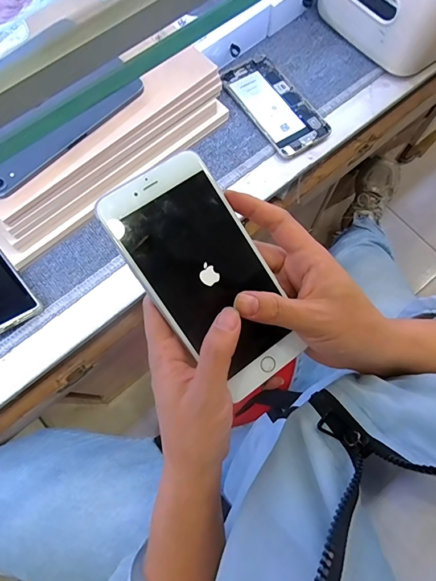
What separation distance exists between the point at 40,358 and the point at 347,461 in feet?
1.072

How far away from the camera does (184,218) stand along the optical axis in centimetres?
23.7

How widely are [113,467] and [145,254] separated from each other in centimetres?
30.2

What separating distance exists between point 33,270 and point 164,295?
10.14 inches

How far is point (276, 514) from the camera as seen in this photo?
193 millimetres

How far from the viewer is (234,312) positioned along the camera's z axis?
0.713 ft

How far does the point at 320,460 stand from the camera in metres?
0.206

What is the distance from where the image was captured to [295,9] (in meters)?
0.518

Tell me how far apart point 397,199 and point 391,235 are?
13.02 inches

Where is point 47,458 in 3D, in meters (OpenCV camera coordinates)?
(-0.196, 0.194, 0.426)

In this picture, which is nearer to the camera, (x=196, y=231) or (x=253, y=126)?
(x=196, y=231)

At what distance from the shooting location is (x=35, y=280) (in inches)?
16.34

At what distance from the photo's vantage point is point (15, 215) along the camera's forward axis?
368 mm

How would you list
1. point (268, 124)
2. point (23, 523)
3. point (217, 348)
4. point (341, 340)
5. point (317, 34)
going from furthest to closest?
point (317, 34) > point (268, 124) > point (23, 523) > point (341, 340) > point (217, 348)

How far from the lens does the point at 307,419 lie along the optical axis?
0.762 ft

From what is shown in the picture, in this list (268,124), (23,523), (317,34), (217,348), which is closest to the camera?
(217,348)

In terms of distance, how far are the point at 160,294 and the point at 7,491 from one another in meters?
0.332

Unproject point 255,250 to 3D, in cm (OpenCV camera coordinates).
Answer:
(2.5, -2.7, 24.9)

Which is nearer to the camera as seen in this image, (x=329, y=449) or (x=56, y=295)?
(x=329, y=449)

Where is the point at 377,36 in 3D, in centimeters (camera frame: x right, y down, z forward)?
(20.5, -32.6, 47.4)

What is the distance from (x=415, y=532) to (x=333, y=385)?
0.314 feet

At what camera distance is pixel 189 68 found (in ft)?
1.323

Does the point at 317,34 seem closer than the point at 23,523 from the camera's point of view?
No
